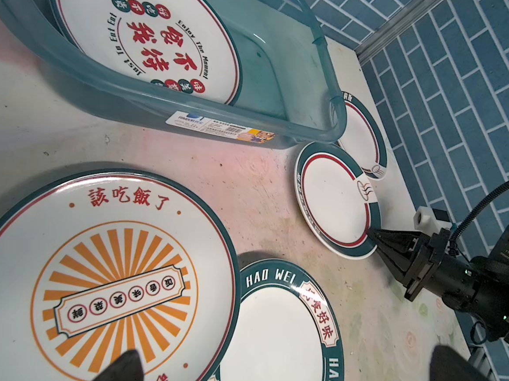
Operator: Move the jaws to point at the teal-rimmed plate @ (277,380): how far each way, in m? Roughly is fine.
Robot: left 0.01 m, then down 0.22 m
Operator: Give the horizontal offset in the image from the fingertips to the white plate @ (102,270). Answer in m. Roughly is fine.
Robot: left 0.15 m
Operator: Figure out the distance from the fingertips to the teal plastic bin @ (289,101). Answer in m. Roughly is fine.
Robot: 0.43 m
